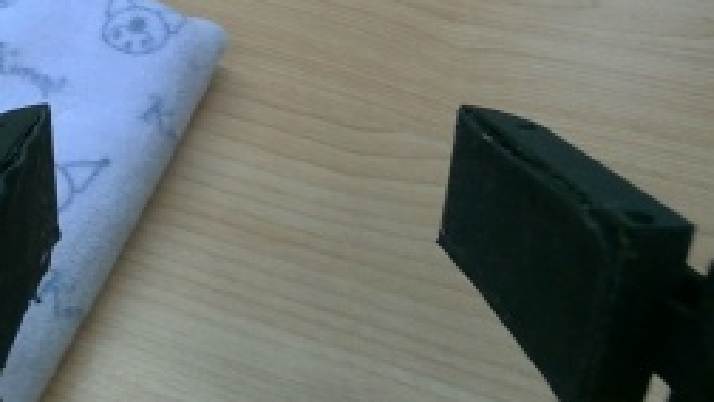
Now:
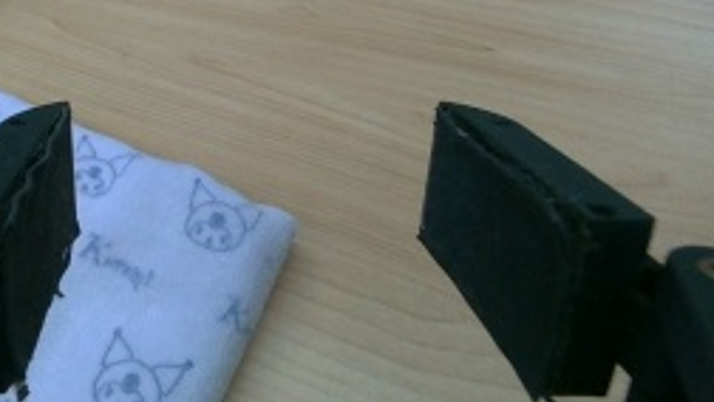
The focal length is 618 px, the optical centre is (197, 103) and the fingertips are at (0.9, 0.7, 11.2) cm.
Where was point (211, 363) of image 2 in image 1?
[130, 161]
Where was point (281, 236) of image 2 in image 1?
[209, 44]
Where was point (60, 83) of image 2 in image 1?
out of view
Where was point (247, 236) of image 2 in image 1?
[171, 39]
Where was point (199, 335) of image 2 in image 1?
[117, 133]
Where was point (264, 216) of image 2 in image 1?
[190, 23]
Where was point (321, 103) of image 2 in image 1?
out of view
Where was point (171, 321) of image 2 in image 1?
[85, 123]
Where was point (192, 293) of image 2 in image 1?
[109, 95]
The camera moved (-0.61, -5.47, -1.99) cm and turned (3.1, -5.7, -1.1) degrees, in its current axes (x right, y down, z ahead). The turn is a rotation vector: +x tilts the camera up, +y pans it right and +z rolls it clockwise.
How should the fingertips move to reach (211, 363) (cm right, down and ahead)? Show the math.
In image 1: (130, 161)
Lens distortion: small
With the camera's turn undone = (130, 161) rotated by (-3.1, 5.7, 1.1) degrees = (190, 194)
Disparity in y = 194 - 363 = -169 px
Pixels from centre = 194 - 103 = 91 px
Depth = (focal length * move down - pixels from centre * move ahead) / disparity = (618 * (-5.47) - 91 * (-1.99)) / (-169) = (-3380.46 - (-181.09)) / (-169) = -3199.37 / (-169) = 18.9 cm
Right of the camera = (x - centre x) * depth / focal length = (211 - 197) * 18.9 / 618 = 0.4 cm
Down from the camera = (y - centre y) * depth / focal length = (363 - 103) * 18.9 / 618 = 8.0 cm
Offset = (right, down, depth) - fingertips = (0.4, 8.0, 18.9) - (0.9, 0.7, 11.2) = (-0.5, 7.3, 7.7) cm
Is that point where the fingertips would close? no
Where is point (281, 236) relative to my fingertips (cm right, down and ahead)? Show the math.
In image 1: (209, 44)
Lens distortion: small
With the camera's turn undone = (209, 44) rotated by (-3.1, 5.7, 1.1) degrees = (271, 78)
Disparity in y = 78 - 236 = -158 px
Pixels from centre = 78 - 103 = -25 px
Depth = (focal length * move down - pixels from centre * move ahead) / disparity = (618 * (-5.47) - (-25) * (-1.99)) / (-158) = (-3380.46 - 49.75) / (-158) = -3430.21 / (-158) = 21.7 cm
Right of the camera = (x - centre x) * depth / focal length = (281 - 197) * 21.7 / 618 = 2.9 cm
Down from the camera = (y - centre y) * depth / focal length = (236 - 103) * 21.7 / 618 = 4.7 cm
Offset = (right, down, depth) - fingertips = (2.9, 4.7, 21.7) - (0.9, 0.7, 11.2) = (2.0, 4.0, 10.5) cm
Is that point where the fingertips would close? no
